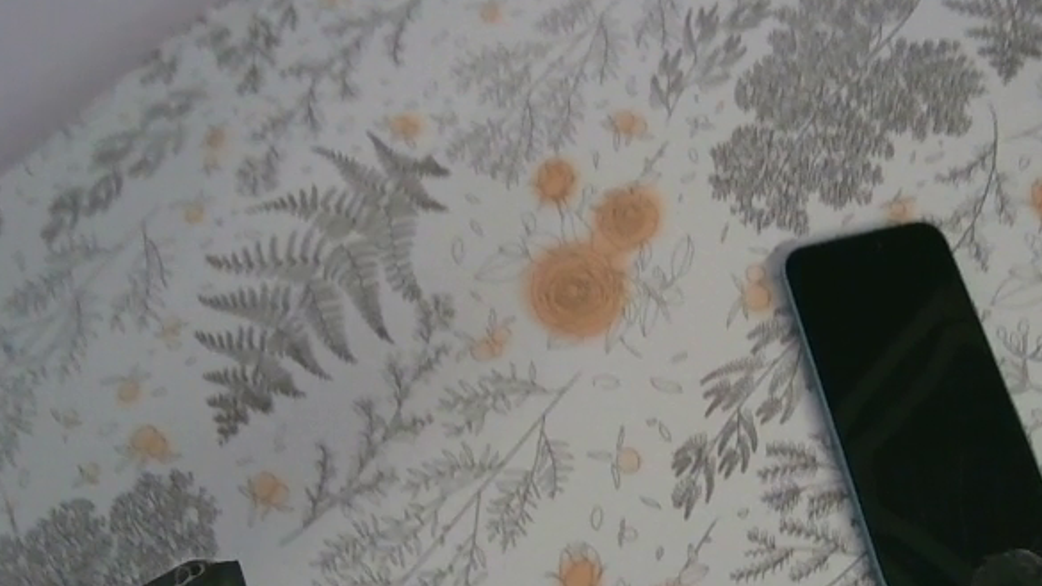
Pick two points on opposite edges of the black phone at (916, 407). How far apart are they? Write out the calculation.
Physical size ~ 7.2 cm
Opposite edges: (834, 435), (1003, 379)
Size in pixels = sqrt((1003 - 834)**2 + (435 - 379)**2) = 178 px
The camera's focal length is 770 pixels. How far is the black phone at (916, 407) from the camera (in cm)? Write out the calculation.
Distance from the camera = focal length * physical size / size in pixels = 770 * 7.2 / 178 = 31.1 cm
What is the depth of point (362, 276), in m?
0.347
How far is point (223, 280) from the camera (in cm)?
35.1
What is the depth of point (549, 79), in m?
0.379
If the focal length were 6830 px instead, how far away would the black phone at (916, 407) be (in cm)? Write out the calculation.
Distance from the camera = focal length * physical size / size in pixels = 6830 * 7.2 / 178 = 276.3 cm
